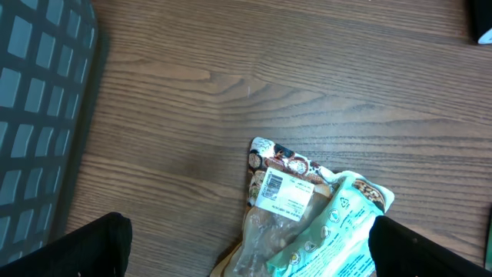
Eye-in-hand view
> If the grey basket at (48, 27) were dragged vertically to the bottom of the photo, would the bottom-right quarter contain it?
no
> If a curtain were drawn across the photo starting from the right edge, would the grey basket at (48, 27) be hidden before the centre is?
no
